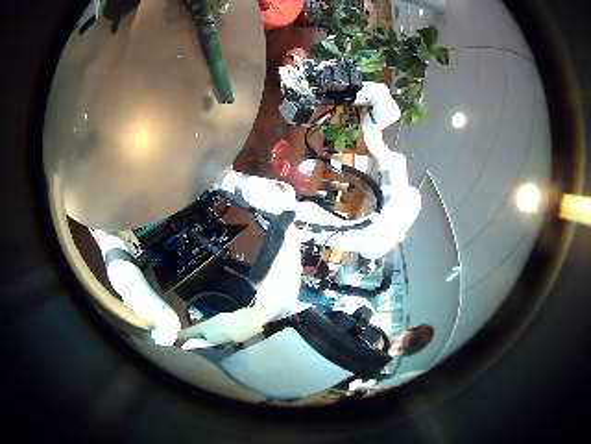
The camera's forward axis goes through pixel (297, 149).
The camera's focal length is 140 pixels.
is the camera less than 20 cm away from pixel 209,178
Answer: No.
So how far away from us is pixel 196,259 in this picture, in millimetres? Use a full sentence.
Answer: The estimated depth of pixel 196,259 from the camera is 268 mm.
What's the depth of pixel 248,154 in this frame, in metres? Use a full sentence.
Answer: The camera is separated from pixel 248,154 by 1.717 m.
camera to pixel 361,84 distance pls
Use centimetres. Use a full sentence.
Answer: From where the picture was taken, pixel 361,84 is about 33.4 cm away.
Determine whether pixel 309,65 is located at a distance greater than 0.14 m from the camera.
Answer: Yes.
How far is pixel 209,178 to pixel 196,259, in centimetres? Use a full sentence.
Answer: The actual distance between pixel 209,178 and pixel 196,259 is close to 25.3 cm.
